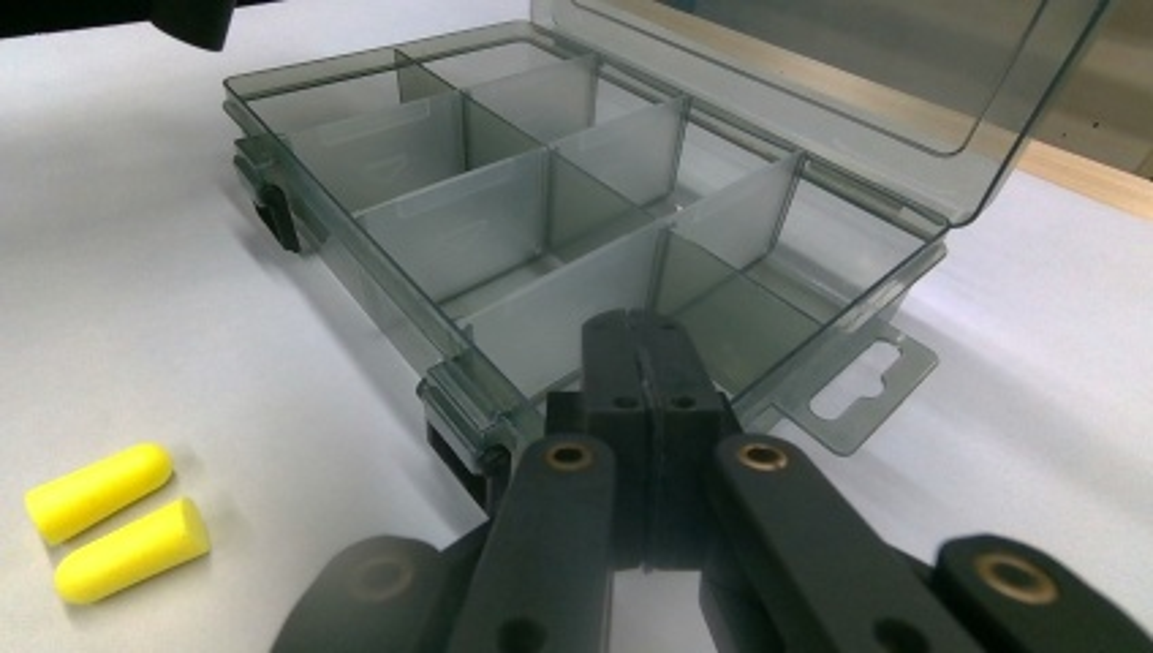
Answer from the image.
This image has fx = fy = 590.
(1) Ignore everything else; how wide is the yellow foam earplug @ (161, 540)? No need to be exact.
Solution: Around 1 cm.
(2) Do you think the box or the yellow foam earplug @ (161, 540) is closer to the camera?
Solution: The yellow foam earplug.
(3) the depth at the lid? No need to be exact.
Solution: Around 15 cm.
